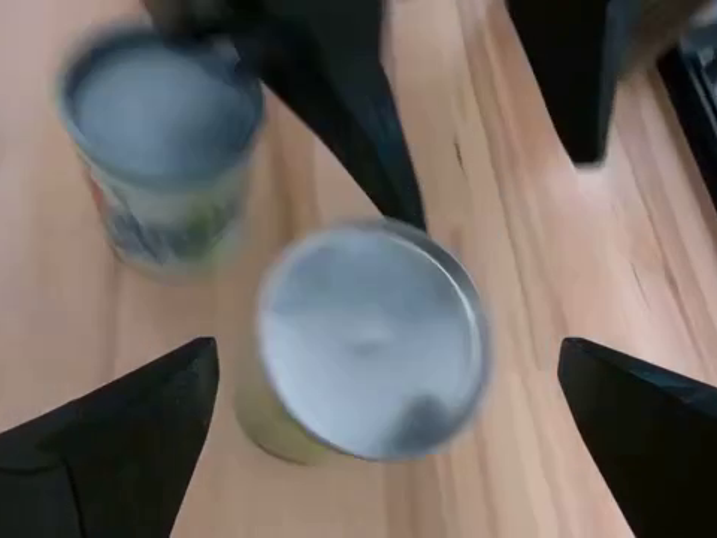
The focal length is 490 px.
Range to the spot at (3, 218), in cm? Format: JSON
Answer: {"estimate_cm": 20.7}
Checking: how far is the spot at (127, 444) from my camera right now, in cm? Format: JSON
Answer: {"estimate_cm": 7.0}
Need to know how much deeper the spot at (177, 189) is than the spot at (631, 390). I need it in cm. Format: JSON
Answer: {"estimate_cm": 6.9}
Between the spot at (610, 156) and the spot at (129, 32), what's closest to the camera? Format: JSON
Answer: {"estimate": "spot at (129, 32)"}
